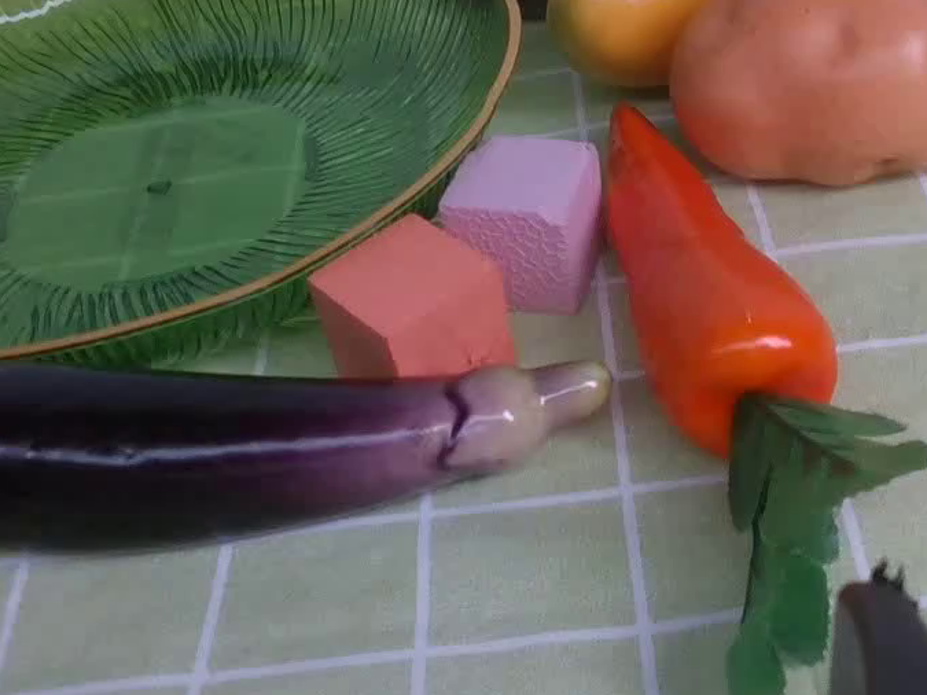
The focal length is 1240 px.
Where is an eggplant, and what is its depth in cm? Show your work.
Location: (41, 456)
Edges: (241, 375), (242, 536)
Size in pixels = √((242 - 241)² + (536 - 375)²) = 161 px
Actual size ≈ 3.7 cm
Depth = focal length · actual size / size in pixels = 1240 · 3.7 / 161 = 28.5 cm
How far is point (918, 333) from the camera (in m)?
0.312
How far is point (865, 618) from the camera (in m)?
0.103
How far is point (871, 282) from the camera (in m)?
0.329
